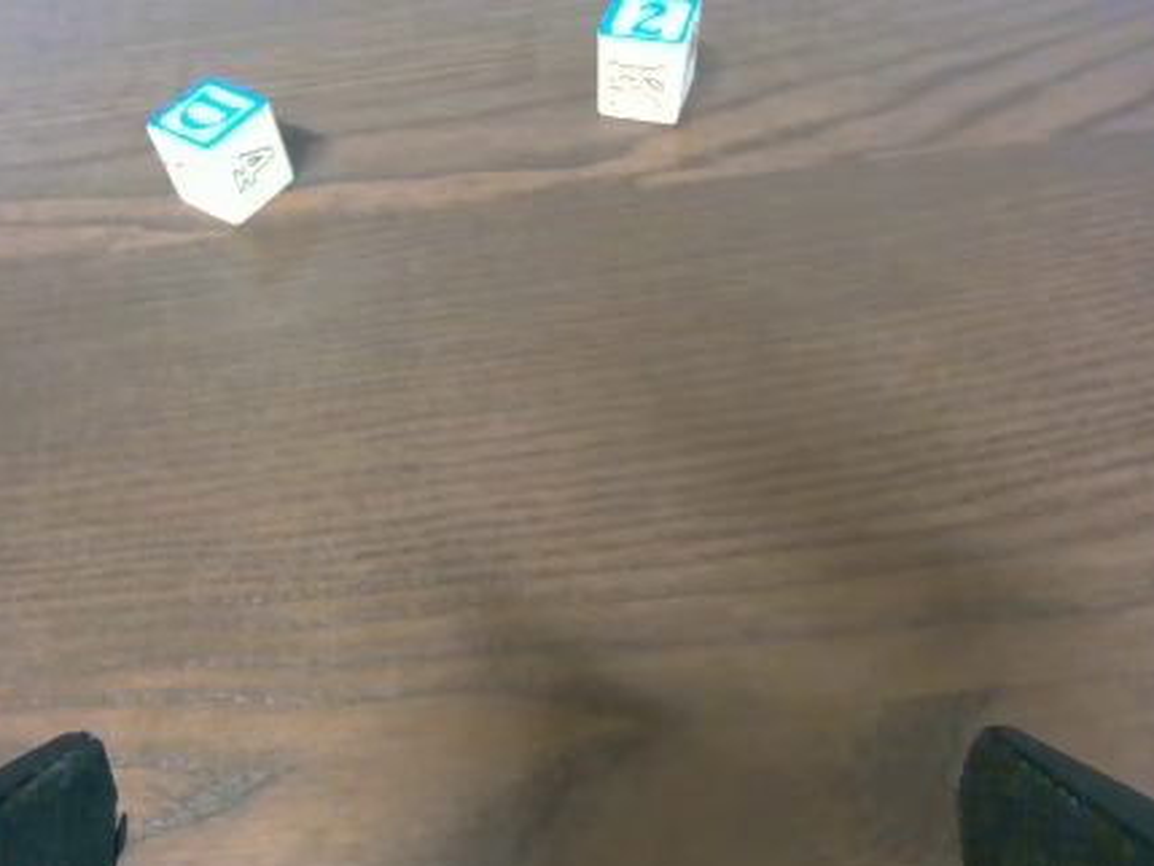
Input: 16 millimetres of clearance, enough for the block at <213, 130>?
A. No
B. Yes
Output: A.
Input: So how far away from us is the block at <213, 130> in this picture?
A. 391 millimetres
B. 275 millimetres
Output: B.
